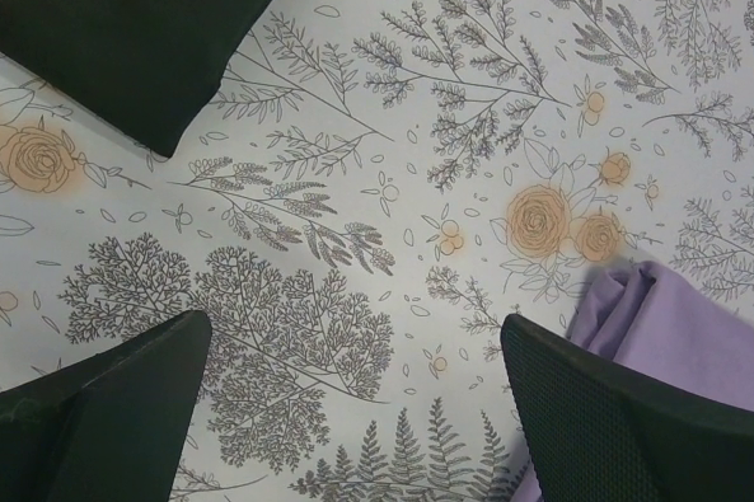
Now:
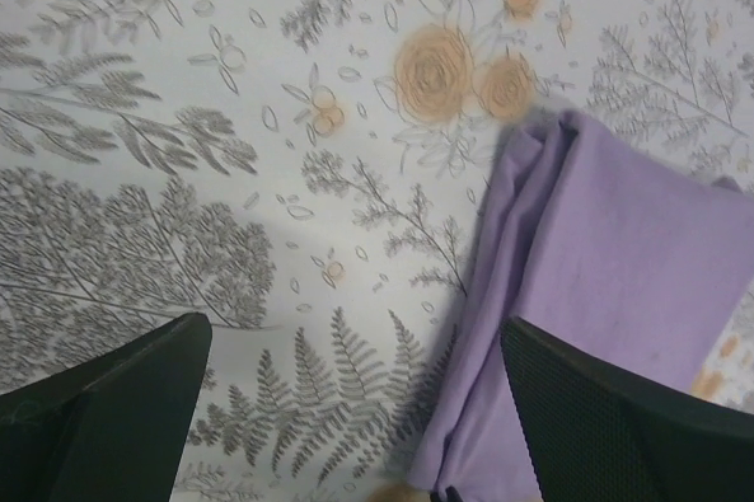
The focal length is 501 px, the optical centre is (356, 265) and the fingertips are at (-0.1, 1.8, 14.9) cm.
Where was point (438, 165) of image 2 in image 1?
[535, 292]
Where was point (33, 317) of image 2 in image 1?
[217, 353]
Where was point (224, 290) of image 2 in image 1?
[351, 362]
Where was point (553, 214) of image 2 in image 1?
[629, 347]
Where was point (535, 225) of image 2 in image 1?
[613, 355]
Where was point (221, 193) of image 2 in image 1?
[364, 286]
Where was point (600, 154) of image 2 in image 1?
[680, 303]
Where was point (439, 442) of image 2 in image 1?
out of view
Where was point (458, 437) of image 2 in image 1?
out of view
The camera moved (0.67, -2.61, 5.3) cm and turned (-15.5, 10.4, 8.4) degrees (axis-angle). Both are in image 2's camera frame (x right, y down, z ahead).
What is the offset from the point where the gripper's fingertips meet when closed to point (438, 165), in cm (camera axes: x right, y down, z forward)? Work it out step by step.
In image 1: (535, 292)
Lens distortion: small
With the camera's turn undone = (535, 292) rotated by (15.5, -10.4, -8.4) degrees = (433, 137)
Disparity in y = 137 - 165 = -28 px
Pixels from centre = 137 - 265 = -128 px
Depth = (focal length * move down - pixels from centre * move ahead) / disparity = (501 * (-2.61) - (-128) * 5.3) / (-28) = (-1307.61 - (-678.4)) / (-28) = -629.21 / (-28) = 22.5 cm
Right of the camera = (x - centre x) * depth / focal length = (438 - 356) * 22.5 / 501 = 3.7 cm
Down from the camera = (y - centre y) * depth / focal length = (165 - 265) * 22.5 / 501 = -4.5 cm
Offset = (right, down, depth) - fingertips = (3.7, -4.5, 22.5) - (-0.1, 1.8, 14.9) = (3.8, -6.3, 7.6) cm
Would the fingertips close on that exact spot? no
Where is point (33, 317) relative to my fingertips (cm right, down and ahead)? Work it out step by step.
In image 1: (217, 353)
Lens distortion: small
With the camera's turn undone = (217, 353) rotated by (15.5, -10.4, -8.4) degrees = (121, 245)
Disparity in x = 121 - 33 = 88 px
Pixels from centre = 121 - 356 = -235 px
Depth = (focal length * move right - pixels from centre * move ahead) / disparity = (501 * 0.67 - (-235) * 5.3) / 88 = (335.67 - (-1245.5)) / 88 = 1581.17 / 88 = 18.0 cm
Right of the camera = (x - centre x) * depth / focal length = (33 - 356) * 18.0 / 501 = -11.6 cm
Down from the camera = (y - centre y) * depth / focal length = (317 - 265) * 18.0 / 501 = 1.9 cm
Offset = (right, down, depth) - fingertips = (-11.6, 1.9, 18.0) - (-0.1, 1.8, 14.9) = (-11.5, 0.1, 3.1) cm
Would the fingertips close on that exact spot? no
